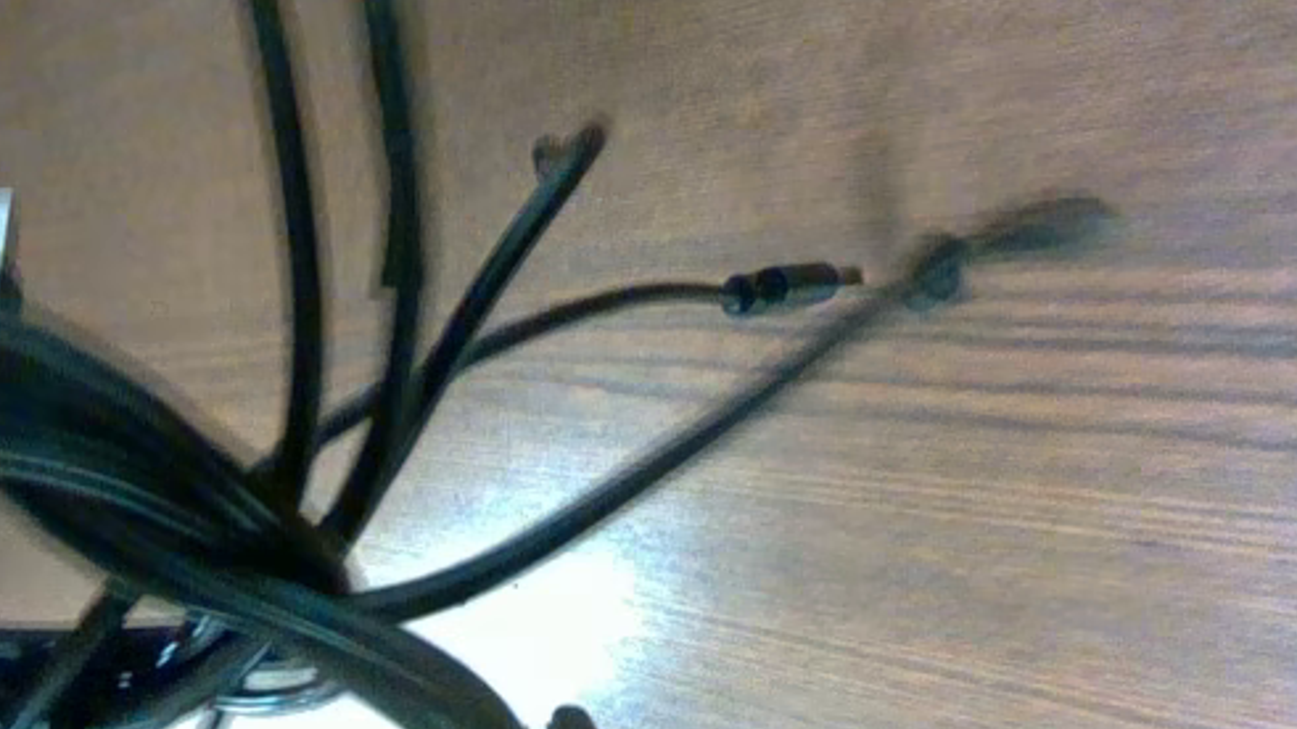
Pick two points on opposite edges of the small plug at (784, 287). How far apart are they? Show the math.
Real span ≈ 3.7 cm
Endpoints: (721, 299), (859, 273)
Span in the image = √((859 - 721)² + (299 - 273)²) = 140 px
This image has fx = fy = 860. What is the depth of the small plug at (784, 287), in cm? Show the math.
Depth = focal length · real span / span in the image = 860 · 3.7 / 140 = 22.7 cm
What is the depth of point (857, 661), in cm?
24.3
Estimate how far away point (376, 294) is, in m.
0.33
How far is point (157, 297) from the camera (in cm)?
43.2
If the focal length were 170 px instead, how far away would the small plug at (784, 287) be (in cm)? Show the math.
Depth = focal length · real span / span in the image = 170 · 3.7 / 140 = 4.5 cm
